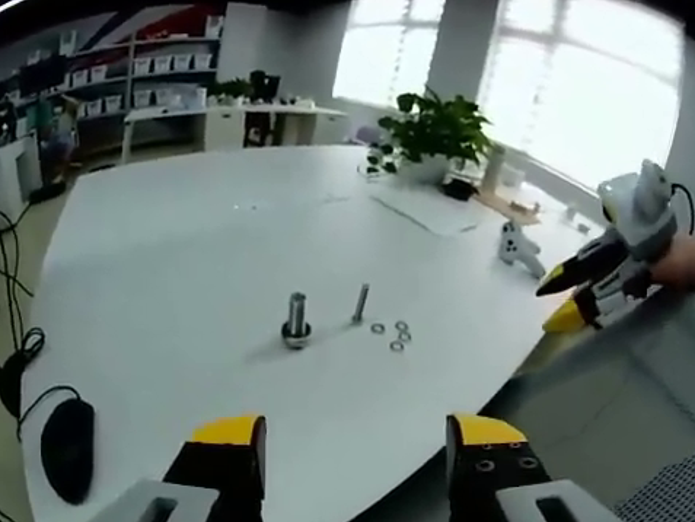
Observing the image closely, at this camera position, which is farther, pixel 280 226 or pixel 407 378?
pixel 280 226

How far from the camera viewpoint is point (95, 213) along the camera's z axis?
55.1cm

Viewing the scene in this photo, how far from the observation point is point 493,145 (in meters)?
1.15

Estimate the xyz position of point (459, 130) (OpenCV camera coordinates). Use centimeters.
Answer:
(37.4, -44.5, 92.7)

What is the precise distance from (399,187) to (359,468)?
0.87 meters

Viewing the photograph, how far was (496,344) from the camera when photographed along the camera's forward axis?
16.24 inches

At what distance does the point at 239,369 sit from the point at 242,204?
457mm

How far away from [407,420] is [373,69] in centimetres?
412.3

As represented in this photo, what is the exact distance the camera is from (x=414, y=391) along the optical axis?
325mm

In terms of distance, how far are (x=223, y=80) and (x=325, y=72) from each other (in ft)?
6.26

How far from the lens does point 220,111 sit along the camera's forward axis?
2.59 meters

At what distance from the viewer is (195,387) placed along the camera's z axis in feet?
0.92

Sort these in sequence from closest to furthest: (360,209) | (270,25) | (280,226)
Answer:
(280,226) → (360,209) → (270,25)

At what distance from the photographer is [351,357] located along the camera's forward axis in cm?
35.5

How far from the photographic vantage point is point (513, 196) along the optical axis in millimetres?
1302

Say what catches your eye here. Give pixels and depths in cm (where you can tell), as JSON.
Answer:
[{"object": "potted plant", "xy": [434, 127], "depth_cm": 94.8}, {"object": "black mouse", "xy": [66, 448]}]

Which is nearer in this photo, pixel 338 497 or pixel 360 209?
pixel 338 497

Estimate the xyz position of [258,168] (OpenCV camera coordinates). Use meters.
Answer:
(-0.284, -0.299, 0.930)
